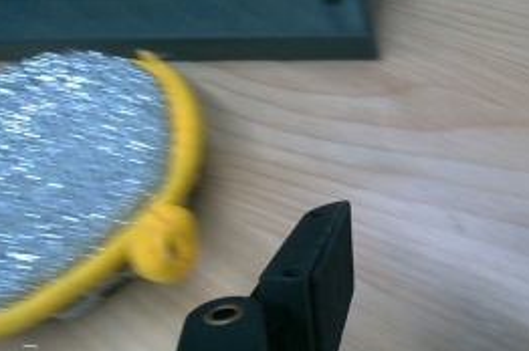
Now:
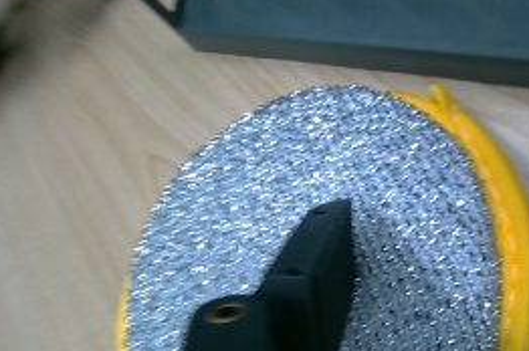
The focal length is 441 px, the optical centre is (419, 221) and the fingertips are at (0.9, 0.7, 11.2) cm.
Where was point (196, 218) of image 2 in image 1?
out of view
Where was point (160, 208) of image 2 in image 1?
out of view
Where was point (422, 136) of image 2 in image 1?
[129, 76]
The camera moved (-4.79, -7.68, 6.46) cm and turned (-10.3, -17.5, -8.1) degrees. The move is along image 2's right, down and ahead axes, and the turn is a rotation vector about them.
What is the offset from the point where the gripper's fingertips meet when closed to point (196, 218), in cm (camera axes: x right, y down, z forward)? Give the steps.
In image 1: out of view, so can't triangulate
Estimated depth ≈ 13.5 cm
Right of the camera = (x - centre x) × depth / focal length = (196 - 419) × 13.5 / 441 = -6.8 cm
Down from the camera = (y - centre y) × depth / focal length = (218 - 221) × 13.5 / 441 = -0.1 cm
Offset = (right, down, depth) - fingertips = (-6.8, -0.1, 13.5) - (0.9, 0.7, 11.2) = (-7.7, -0.8, 2.3) cm
Between the fingers? no
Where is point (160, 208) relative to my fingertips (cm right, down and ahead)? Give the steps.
In image 1: out of view, so can't triangulate
Estimated depth ≈ 14.0 cm
Right of the camera = (x - centre x) × depth / focal length = (160 - 419) × 14.0 / 441 = -8.2 cm
Down from the camera = (y - centre y) × depth / focal length = (208 - 221) × 14.0 / 441 = -0.4 cm
Offset = (right, down, depth) - fingertips = (-8.2, -0.4, 14.0) - (0.9, 0.7, 11.2) = (-9.1, -1.1, 2.8) cm
Between the fingers? no
